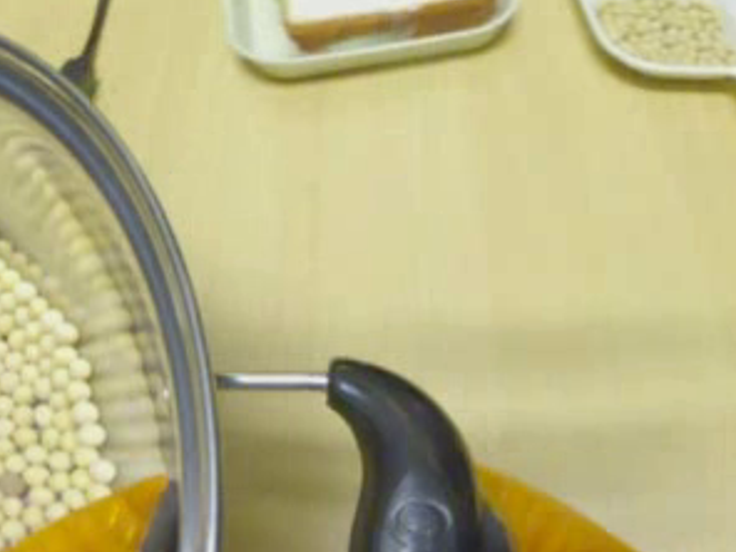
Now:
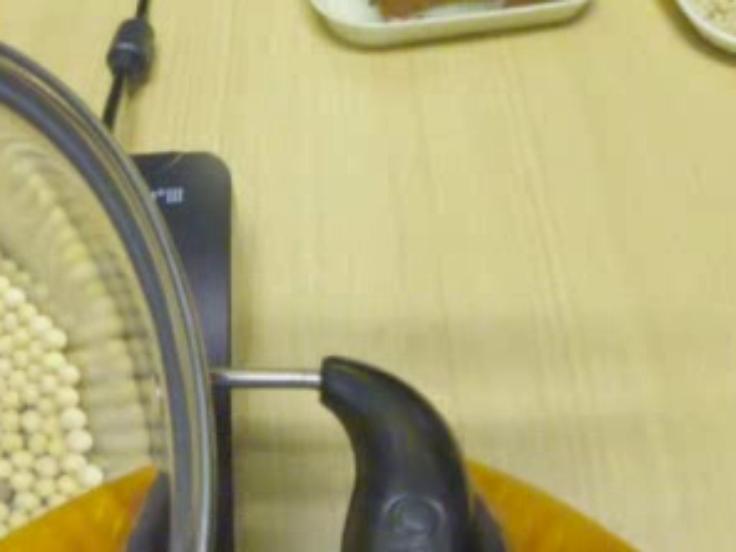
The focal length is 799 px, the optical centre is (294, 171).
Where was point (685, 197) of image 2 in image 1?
[564, 224]
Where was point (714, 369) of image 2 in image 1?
[562, 395]
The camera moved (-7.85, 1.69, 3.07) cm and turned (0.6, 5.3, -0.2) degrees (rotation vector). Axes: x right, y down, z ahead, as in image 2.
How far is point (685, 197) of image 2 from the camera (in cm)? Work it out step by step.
In image 1: (564, 224)
Lens distortion: too large to triangulate
Depth by eye ≈ 30.7 cm
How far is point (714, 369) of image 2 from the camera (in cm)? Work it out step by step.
In image 1: (562, 395)
Lens distortion: too large to triangulate
Depth by eye ≈ 25.5 cm
